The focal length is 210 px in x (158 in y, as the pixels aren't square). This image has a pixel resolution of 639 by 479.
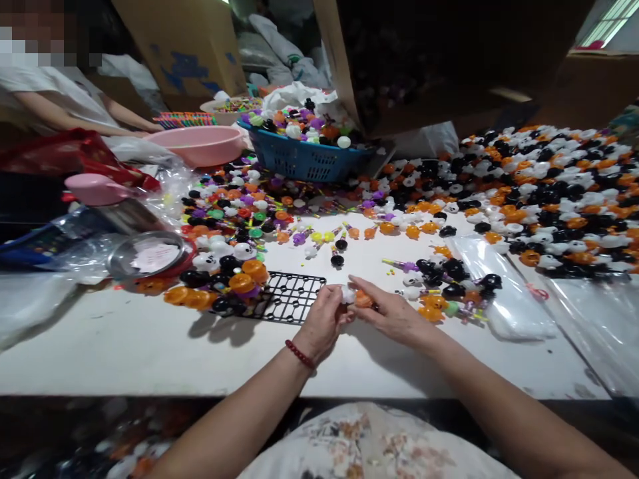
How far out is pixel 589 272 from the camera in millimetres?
413

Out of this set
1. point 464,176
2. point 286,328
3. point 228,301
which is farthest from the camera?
point 464,176

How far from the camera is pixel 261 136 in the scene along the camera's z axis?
1.708 feet

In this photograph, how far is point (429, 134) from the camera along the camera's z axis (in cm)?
71.2

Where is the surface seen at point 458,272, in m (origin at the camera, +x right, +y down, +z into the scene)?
(0.311, 0.100, 0.437)

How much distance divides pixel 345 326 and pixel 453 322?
211 mm

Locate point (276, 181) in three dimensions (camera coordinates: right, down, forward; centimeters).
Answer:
(-11.8, -22.1, 62.3)

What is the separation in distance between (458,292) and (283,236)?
44.0cm

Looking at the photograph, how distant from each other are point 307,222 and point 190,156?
56.7 cm

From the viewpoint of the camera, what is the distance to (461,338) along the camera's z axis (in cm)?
35.6

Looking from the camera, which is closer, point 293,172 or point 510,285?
point 510,285

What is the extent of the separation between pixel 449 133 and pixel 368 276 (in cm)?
76.5

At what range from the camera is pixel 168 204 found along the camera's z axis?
25.28 inches

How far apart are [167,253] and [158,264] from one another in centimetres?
3.4

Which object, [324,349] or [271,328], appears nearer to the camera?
[324,349]

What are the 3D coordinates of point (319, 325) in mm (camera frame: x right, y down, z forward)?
(1, 171, 317)

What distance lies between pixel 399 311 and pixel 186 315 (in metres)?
0.395

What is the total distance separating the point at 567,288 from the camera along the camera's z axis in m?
0.401

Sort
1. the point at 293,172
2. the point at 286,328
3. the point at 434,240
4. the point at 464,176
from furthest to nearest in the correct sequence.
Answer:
the point at 464,176, the point at 293,172, the point at 434,240, the point at 286,328

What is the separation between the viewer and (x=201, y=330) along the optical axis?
404mm

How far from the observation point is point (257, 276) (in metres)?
0.365

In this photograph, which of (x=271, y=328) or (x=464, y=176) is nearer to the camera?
(x=271, y=328)

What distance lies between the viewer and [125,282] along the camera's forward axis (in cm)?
48.1
